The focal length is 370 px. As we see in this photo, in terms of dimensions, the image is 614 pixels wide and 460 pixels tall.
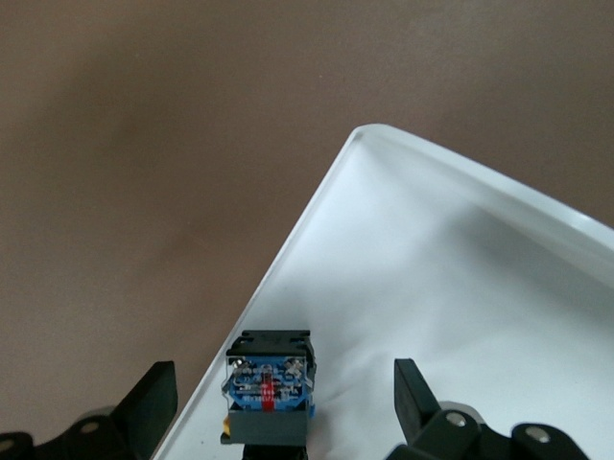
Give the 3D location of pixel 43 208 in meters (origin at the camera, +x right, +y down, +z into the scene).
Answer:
(-0.238, -0.021, 0.329)

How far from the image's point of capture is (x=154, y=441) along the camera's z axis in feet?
0.425

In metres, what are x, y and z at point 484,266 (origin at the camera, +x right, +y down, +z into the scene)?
(0.091, 0.018, 0.192)

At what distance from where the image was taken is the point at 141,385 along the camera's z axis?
0.418 ft

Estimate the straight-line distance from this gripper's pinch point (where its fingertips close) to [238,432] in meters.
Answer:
0.045

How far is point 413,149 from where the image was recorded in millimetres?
147

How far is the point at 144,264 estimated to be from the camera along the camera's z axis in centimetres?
32.8

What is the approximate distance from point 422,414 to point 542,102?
0.906 feet

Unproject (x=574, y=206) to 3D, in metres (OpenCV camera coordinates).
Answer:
(0.211, -0.020, 0.292)

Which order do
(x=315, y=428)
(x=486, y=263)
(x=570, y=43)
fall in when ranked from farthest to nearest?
(x=570, y=43) > (x=315, y=428) > (x=486, y=263)

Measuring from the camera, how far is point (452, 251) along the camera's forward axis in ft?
0.626

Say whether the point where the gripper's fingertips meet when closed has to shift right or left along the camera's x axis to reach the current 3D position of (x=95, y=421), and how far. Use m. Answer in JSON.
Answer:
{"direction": "left", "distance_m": 0.051}

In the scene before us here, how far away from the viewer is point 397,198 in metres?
0.176

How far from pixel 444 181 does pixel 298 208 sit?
0.164 m

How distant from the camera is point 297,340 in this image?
0.597 feet

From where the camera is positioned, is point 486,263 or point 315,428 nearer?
point 486,263

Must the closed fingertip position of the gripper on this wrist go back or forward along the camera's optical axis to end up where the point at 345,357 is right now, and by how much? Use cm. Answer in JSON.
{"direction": "forward", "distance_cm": 5.2}

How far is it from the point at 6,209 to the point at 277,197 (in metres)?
0.249

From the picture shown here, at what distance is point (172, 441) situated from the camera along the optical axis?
10.50 inches

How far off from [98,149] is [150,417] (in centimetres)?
26.8

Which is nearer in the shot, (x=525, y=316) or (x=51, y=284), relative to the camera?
(x=525, y=316)

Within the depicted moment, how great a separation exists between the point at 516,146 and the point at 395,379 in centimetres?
23.4

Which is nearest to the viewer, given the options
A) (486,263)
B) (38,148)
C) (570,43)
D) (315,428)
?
(486,263)

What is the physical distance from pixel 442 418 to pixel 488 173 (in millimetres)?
86

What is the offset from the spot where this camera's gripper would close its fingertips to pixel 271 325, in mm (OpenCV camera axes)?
(-9, -9, 38)

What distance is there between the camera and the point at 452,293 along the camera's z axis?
0.205m

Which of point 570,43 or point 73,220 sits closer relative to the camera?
point 570,43
